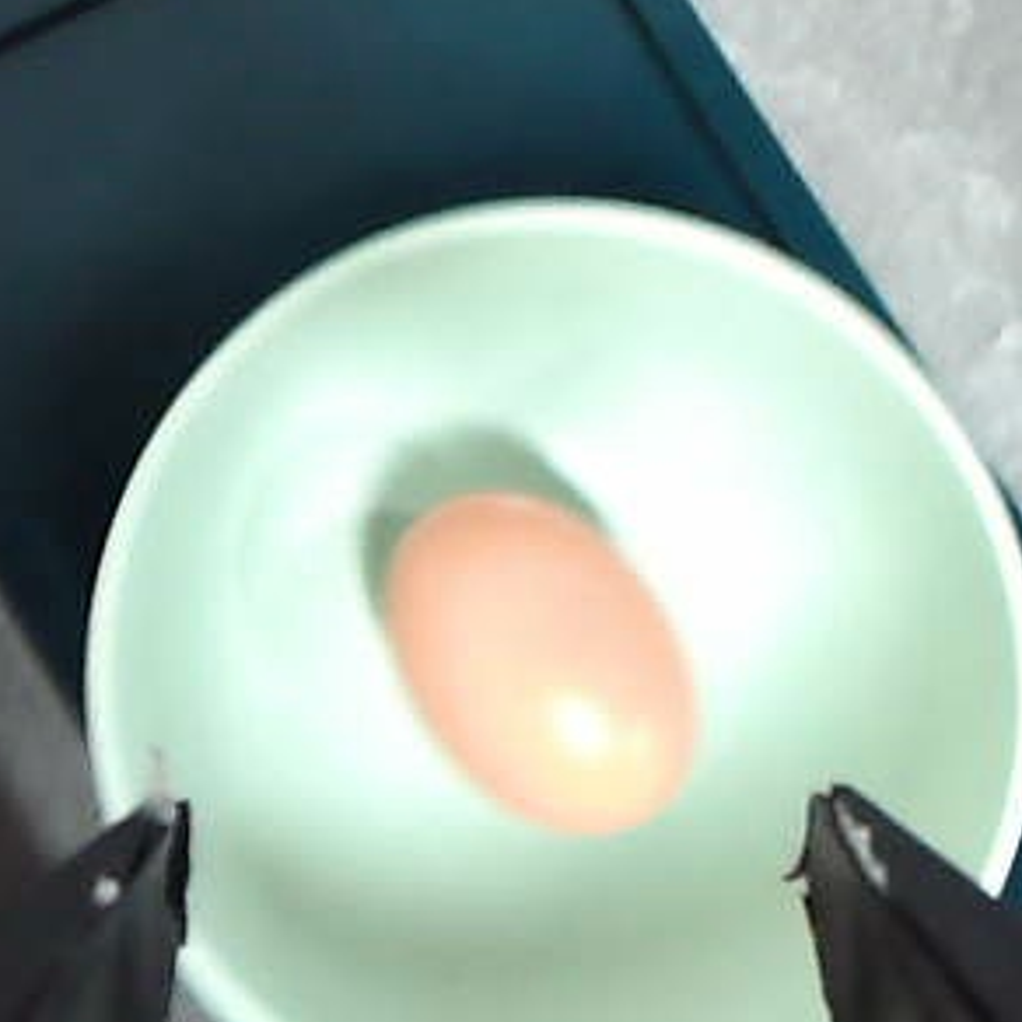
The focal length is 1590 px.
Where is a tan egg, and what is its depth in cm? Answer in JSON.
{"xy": [540, 659], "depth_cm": 26.6}
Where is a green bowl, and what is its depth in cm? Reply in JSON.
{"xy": [887, 533], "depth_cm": 25.9}
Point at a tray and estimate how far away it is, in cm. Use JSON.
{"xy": [225, 43], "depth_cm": 29.6}
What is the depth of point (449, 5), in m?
0.30
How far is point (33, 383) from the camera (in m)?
0.28
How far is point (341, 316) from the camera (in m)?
0.24
